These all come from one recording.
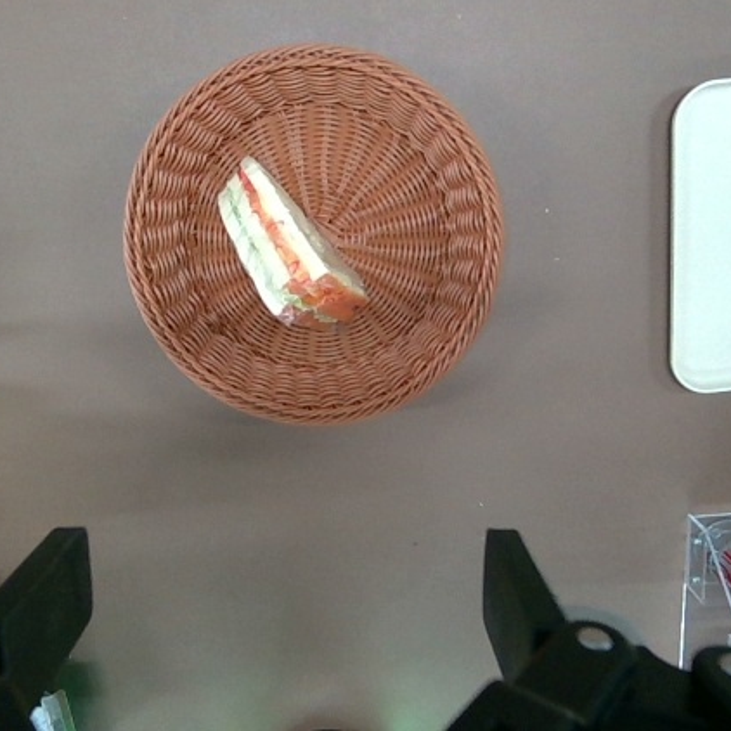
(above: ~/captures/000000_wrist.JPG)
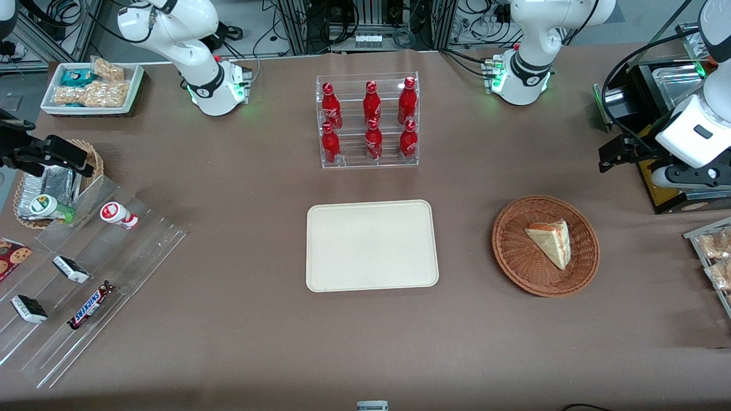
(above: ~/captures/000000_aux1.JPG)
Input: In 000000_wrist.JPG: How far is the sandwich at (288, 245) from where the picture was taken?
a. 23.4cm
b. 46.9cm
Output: b
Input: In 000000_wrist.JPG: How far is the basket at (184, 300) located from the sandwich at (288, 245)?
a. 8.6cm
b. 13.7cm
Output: b
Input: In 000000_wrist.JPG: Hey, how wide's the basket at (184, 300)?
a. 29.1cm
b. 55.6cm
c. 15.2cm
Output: a
